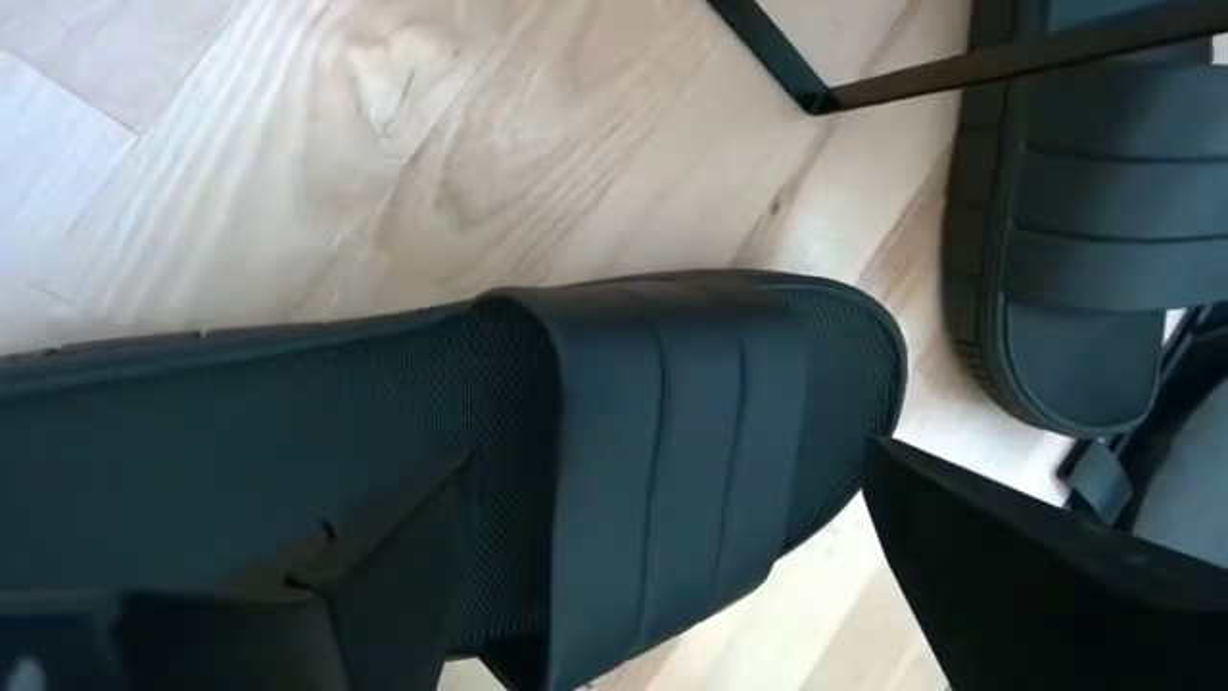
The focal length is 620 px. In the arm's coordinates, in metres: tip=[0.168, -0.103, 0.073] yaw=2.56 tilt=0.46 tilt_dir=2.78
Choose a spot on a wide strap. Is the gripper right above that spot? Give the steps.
Wide strap: at (684, 365)
Spot straight below the gripper: (597, 402)
Gap right in the image ≈ 0.023 m
Gap up in the image ≈ 0.005 m
Image right, in the arm's axes = (cos(yaw), sin(yaw)) = (cos(2.56), sin(2.56)) = (-0.836, 0.549)
Image up, in the arm's axes = (-sin(yaw), cos(yaw)) = (-0.549, -0.836)
Move = gap right · image right + gap up · image up = 0.023 · (-0.836, 0.549) + 0.005 · (-0.549, -0.836) = (-0.022, 0.008) m
Target = tip + move = (0.168, -0.103) + (-0.022, 0.008) = (0.146, -0.095) m
Distance to move = √((-0.022)² + 0.008²) = 0.023 m
Lined up (within 0.02 m)? 0.023 ≥ 0.02, so no
